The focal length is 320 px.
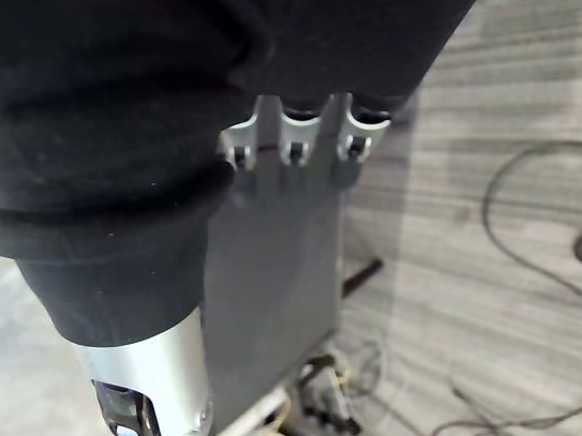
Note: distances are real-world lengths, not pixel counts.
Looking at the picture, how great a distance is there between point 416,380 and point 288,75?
97.0 cm

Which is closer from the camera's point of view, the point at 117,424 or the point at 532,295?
the point at 117,424

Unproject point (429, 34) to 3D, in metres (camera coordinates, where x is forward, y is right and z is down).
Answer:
(0.075, 0.029, -0.039)

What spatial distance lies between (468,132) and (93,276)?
0.701 m

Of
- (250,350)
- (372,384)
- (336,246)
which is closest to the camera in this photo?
(250,350)

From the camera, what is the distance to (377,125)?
13.7 cm

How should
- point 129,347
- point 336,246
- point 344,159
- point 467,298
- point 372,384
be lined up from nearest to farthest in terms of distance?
point 129,347
point 344,159
point 336,246
point 467,298
point 372,384

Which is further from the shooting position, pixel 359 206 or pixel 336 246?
pixel 359 206

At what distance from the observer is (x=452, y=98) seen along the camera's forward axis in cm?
63.7

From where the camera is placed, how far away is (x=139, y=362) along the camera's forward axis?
0.063 metres

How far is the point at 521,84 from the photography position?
1.858ft

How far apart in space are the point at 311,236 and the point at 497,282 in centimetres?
41.7

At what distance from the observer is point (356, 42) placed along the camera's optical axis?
7.3cm

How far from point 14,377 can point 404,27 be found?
1.122 feet

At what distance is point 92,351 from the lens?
0.061 meters

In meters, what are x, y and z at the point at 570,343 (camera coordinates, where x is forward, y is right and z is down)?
(0.616, 0.511, 0.231)

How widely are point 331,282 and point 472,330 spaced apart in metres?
0.367

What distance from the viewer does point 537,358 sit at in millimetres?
660

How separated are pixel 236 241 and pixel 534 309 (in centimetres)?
59.9

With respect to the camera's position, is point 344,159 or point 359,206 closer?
point 344,159

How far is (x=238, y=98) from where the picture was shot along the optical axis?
0.059 meters

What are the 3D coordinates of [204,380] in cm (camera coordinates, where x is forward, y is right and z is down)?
(7.8, -2.2, 4.1)

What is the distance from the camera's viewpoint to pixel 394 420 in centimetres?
94.8
